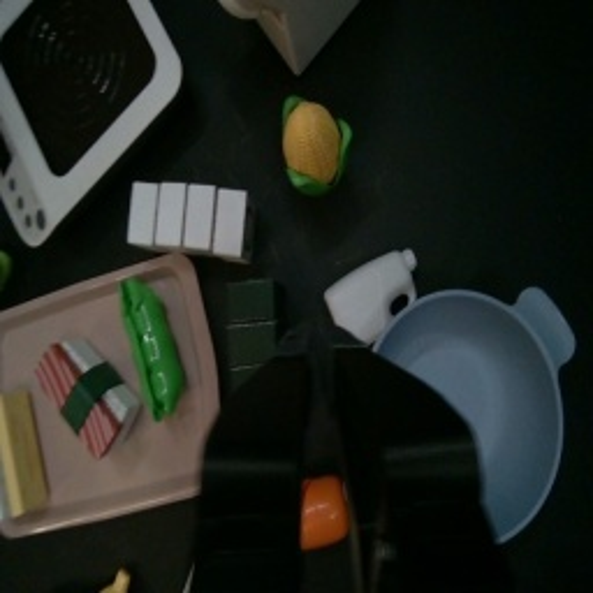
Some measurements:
Can you measure the detergent bottle located at x=367, y=293 to the toy burger located at x=313, y=140? 3.5in
Please compute the straight-line distance between the spot at x=316, y=452 and the spot at x=86, y=434. 7.0in
Distance, the spot at x=19, y=316 to the spot at x=223, y=353? 7.4in
Depth check: is the toy burger located at x=313, y=140 in front of the detergent bottle located at x=367, y=293 from the camera's point of view? Yes
The spot at x=554, y=492 — depth? 10.0in
So how far away from us is the spot at x=387, y=469 in this picture? 2.8in
distance from the spot at x=387, y=469 to the spot at x=554, y=492? 10.1in
